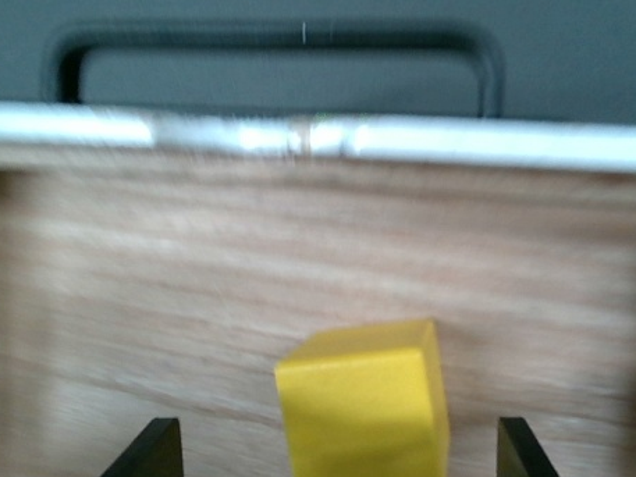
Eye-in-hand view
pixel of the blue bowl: Not visible
